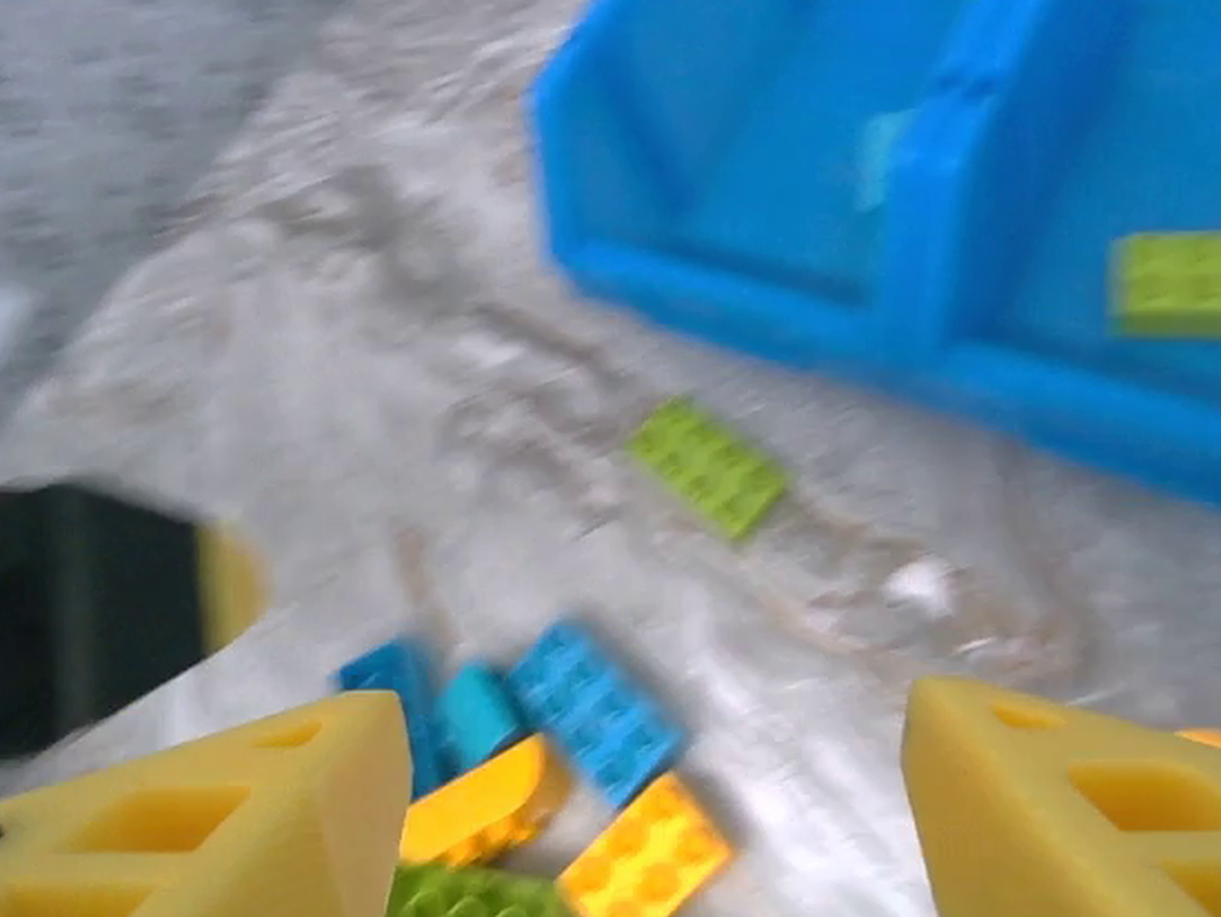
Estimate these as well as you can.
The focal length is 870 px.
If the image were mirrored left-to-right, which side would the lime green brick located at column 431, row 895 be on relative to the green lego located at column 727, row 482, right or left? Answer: right
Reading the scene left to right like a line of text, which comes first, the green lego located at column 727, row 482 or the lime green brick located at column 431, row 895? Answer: the lime green brick
